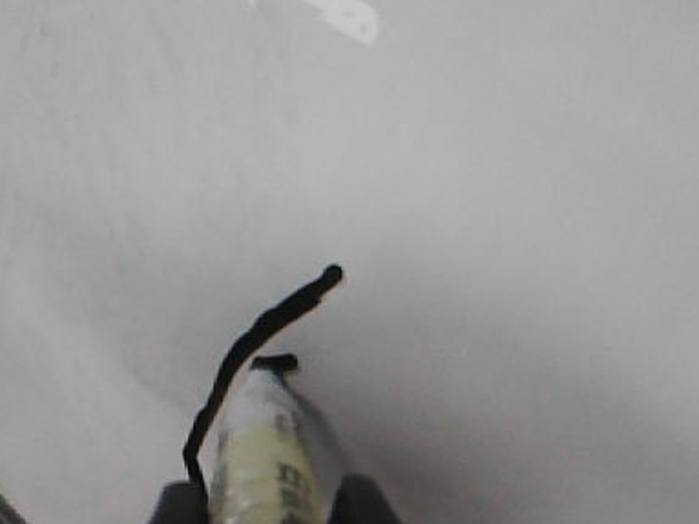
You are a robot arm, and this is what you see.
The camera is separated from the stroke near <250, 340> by 18.9 cm.
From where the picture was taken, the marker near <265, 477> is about 10.6 cm away.
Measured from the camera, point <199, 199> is 19.1 cm away.
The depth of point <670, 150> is 14.7 cm.
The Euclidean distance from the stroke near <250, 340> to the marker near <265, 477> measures 8.4 cm.
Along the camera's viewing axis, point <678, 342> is 14.9 cm out.
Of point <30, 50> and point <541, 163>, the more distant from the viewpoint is point <30, 50>.
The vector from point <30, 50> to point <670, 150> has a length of 14.5 cm.
